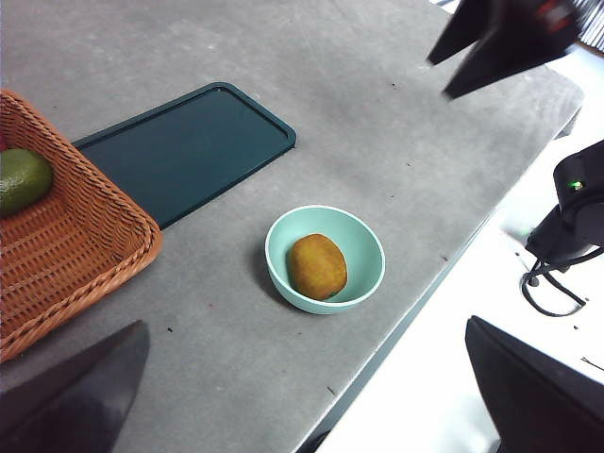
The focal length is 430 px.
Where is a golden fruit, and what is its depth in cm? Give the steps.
Pixel: (317, 266)
Opposite edges: (289, 276), (343, 258)
Apparent size = √((343 - 289)² + (276 - 258)²) = 57 px
Physical size ≈ 5.9 cm
Depth = focal length × physical size / apparent size = 430 × 5.9 / 57 = 44.5 cm
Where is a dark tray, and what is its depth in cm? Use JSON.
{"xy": [184, 148], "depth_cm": 54.3}
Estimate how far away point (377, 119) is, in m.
0.67
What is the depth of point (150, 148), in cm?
53.2
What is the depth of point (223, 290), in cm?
43.5
